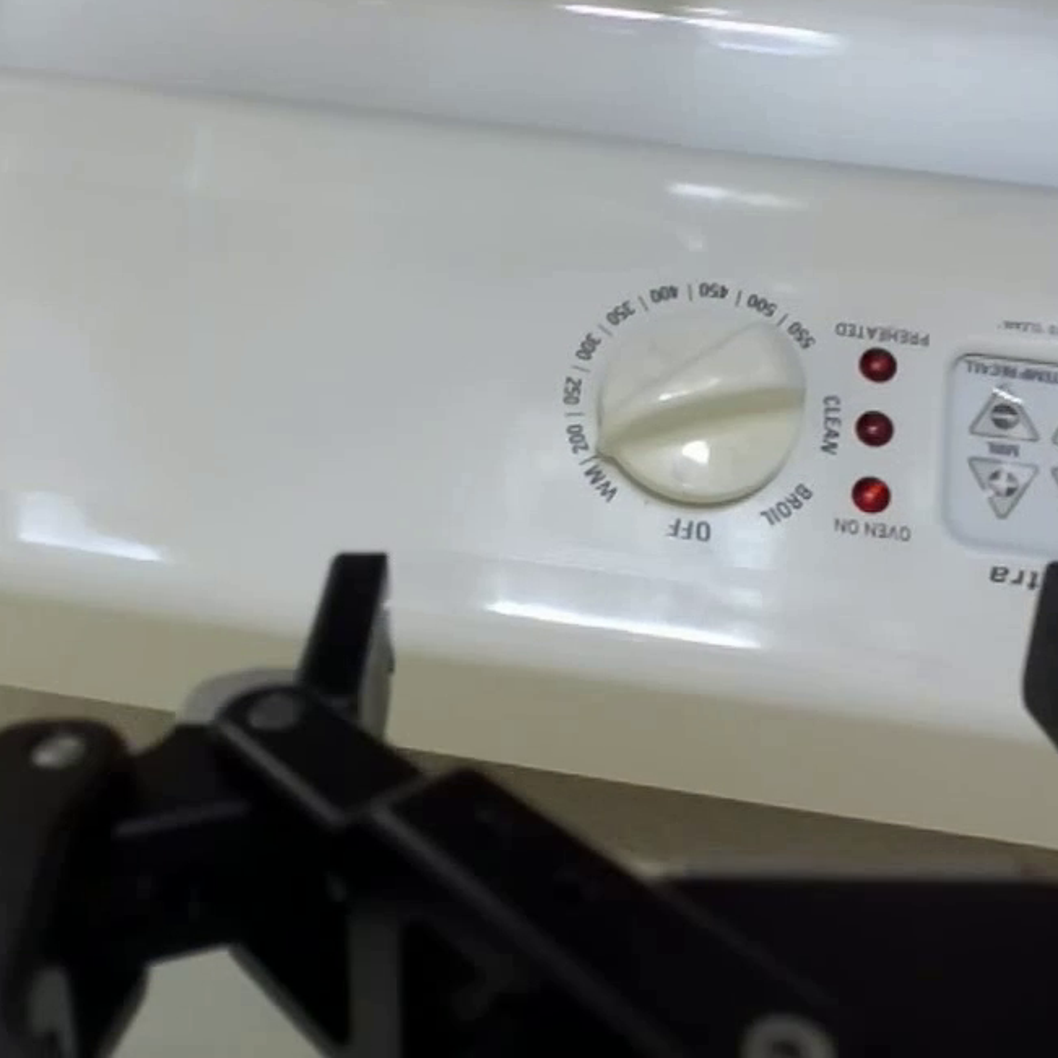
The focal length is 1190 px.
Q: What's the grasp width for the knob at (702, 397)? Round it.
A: 0.05 m.
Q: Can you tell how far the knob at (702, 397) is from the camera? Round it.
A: 0.30 m.
